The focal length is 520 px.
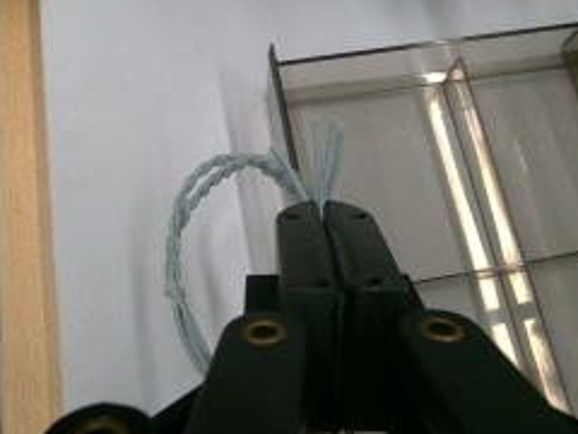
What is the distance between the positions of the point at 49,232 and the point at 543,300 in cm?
16.6

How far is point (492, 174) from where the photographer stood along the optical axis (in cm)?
19.0

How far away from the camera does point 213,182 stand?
17.5cm

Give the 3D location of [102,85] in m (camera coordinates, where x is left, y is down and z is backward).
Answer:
(0.066, -0.047, -0.183)

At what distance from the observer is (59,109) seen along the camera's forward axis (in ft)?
0.587

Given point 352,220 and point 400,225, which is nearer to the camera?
point 352,220

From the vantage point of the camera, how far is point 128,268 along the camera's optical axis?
0.167 m

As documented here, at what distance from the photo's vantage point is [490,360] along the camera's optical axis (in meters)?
0.065

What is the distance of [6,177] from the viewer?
19.0 centimetres

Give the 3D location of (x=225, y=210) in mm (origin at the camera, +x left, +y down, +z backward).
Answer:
(22, -2, -175)

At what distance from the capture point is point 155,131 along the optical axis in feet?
0.592

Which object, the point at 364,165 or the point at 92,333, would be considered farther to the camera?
the point at 364,165

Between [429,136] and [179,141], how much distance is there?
9.0 cm

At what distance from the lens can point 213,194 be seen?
17.6 cm

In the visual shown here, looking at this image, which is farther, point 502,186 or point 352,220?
point 502,186

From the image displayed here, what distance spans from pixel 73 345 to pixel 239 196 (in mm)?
70

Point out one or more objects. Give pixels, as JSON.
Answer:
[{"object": "pale blue twisted cord", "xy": [174, 247]}]

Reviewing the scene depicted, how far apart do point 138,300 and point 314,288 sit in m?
0.103
